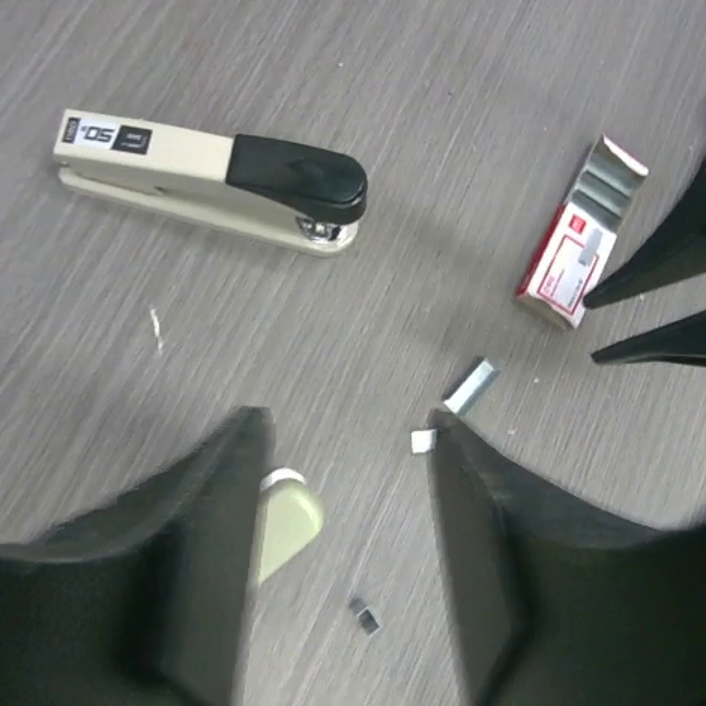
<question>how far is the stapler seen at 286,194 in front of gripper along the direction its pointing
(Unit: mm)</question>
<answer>~143 mm</answer>
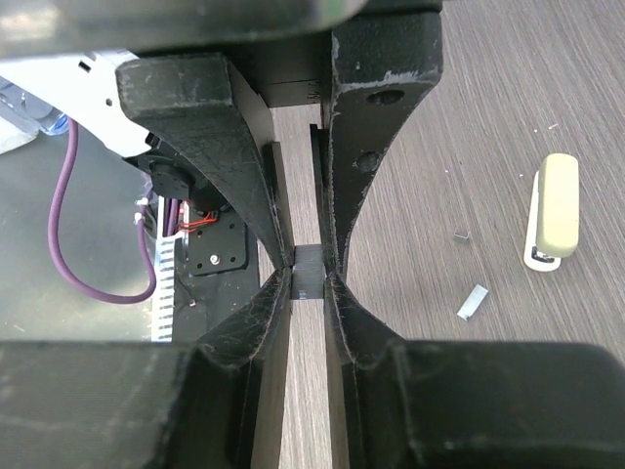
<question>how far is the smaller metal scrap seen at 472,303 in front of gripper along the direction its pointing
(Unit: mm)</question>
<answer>~95 mm</answer>
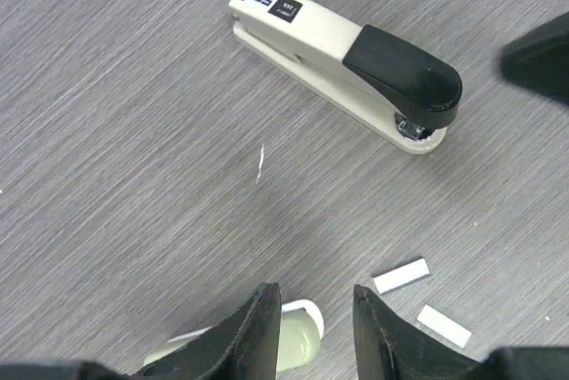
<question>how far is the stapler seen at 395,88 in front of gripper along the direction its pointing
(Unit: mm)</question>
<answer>~110 mm</answer>
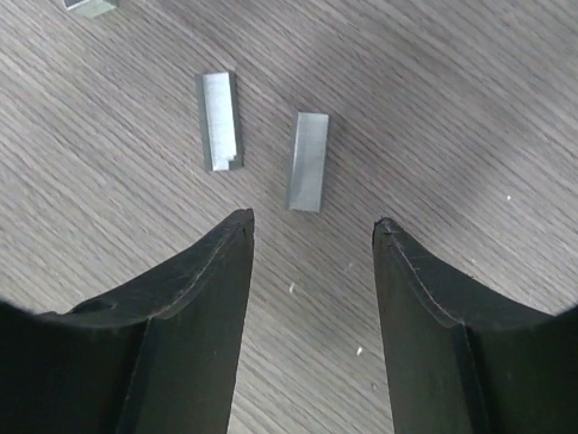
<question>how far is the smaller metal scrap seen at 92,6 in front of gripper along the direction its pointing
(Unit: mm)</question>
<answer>~68 mm</answer>
